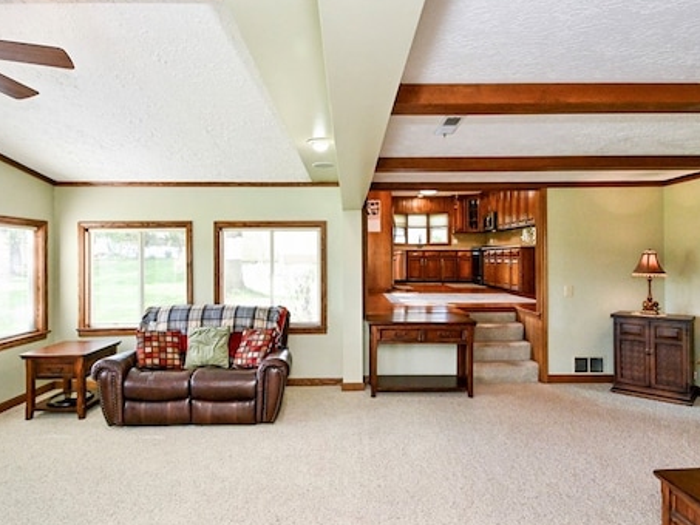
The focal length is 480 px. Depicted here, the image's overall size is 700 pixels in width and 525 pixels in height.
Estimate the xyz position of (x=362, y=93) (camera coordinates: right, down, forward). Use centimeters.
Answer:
(5, -64, 178)

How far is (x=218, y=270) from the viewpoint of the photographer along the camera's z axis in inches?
220

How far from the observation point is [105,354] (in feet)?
16.1

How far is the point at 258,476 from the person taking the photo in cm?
333

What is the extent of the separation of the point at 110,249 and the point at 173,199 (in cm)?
95

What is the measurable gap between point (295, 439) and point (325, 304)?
6.13 feet

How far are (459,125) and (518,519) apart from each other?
98.7 inches

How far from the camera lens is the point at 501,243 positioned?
961 centimetres

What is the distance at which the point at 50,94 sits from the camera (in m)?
3.54

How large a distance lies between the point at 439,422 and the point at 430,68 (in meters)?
3.13

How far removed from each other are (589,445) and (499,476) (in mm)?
991

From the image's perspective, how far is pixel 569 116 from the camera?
3203 millimetres

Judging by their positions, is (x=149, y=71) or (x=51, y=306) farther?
(x=51, y=306)

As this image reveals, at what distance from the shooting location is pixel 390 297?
26.0 ft

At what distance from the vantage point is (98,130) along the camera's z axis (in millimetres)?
4125

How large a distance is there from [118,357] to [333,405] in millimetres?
2056

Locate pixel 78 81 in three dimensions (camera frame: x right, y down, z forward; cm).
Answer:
(-187, -125, 330)

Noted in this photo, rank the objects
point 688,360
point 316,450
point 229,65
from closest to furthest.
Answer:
1. point 229,65
2. point 316,450
3. point 688,360

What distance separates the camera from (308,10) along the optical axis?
1320mm

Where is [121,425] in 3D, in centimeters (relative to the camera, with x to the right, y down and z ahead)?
(-197, 141, 426)

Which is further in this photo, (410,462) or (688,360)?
(688,360)

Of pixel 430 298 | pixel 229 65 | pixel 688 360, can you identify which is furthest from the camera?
pixel 430 298

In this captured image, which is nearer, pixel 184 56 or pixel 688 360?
pixel 184 56
